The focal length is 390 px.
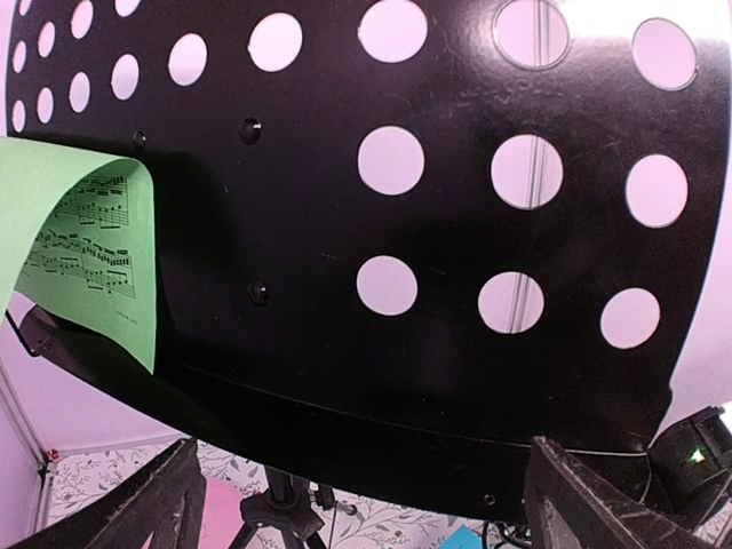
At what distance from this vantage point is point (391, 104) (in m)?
0.114

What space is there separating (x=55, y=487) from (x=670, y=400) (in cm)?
84.9

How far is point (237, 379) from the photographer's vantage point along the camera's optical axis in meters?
0.175

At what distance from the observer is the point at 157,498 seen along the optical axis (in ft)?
0.224

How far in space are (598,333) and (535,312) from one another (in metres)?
0.024

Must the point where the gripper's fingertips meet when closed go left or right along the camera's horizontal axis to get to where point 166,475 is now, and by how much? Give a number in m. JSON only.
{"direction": "left", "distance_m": 0.046}

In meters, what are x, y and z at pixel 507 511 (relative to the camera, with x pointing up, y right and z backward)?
(-0.088, 0.052, -0.116)

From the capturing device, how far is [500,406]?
13.4cm

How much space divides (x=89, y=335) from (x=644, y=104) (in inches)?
11.80

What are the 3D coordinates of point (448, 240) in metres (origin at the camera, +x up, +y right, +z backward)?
(0.009, 0.028, -0.122)

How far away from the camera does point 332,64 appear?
0.379 feet

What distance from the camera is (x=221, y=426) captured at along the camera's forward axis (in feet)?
0.500

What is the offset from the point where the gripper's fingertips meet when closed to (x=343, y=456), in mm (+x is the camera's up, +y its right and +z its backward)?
(-22, -8, -47)

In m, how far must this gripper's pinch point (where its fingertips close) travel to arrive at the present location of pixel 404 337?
0.054

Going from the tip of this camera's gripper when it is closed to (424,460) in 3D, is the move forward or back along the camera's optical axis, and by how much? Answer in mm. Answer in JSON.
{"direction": "forward", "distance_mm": 44}

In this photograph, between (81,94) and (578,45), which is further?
(81,94)

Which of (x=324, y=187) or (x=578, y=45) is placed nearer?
(x=578, y=45)

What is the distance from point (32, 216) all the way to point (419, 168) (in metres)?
0.148

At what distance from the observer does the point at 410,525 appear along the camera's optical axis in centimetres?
50.7

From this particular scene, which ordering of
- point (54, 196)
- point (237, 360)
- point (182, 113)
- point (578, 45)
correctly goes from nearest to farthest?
point (578, 45)
point (54, 196)
point (182, 113)
point (237, 360)

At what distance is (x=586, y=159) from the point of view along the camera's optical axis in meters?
0.099

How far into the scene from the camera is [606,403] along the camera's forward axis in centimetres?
11.9

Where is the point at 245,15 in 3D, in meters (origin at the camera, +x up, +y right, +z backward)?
(0.094, -0.043, -0.119)

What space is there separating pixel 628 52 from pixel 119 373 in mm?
259

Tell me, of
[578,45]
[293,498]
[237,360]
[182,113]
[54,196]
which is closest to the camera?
[578,45]

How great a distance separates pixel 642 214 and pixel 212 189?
15.5cm
